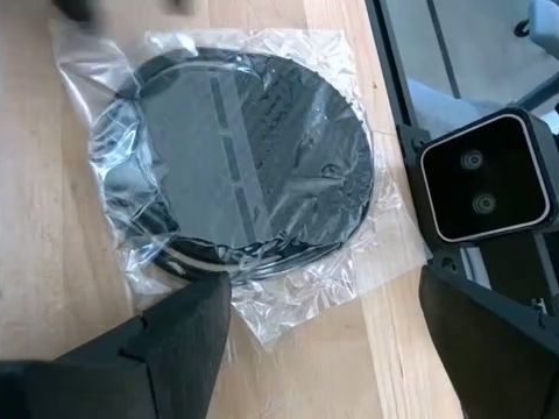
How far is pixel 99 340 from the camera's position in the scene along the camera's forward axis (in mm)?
65

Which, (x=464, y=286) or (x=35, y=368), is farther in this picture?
(x=464, y=286)

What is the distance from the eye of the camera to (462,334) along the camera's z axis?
0.082 metres

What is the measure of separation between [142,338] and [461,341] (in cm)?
6.7

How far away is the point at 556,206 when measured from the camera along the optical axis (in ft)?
0.418

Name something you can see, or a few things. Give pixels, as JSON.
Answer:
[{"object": "puff", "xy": [249, 163]}]

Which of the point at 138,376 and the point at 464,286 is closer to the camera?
the point at 138,376

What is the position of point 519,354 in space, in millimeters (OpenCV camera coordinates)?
(42, 26, 65)

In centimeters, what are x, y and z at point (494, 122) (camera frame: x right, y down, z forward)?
(8.1, -3.3, 14.0)

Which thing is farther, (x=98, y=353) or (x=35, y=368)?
(x=98, y=353)

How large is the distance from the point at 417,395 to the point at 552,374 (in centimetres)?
7.5

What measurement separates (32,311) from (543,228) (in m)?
0.155

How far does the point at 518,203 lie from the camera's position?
0.444ft

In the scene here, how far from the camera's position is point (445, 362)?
9.1 cm

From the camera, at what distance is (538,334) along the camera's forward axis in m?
0.064

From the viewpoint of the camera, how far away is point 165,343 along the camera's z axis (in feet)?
0.216

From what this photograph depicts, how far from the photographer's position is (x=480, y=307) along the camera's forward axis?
7.6 cm
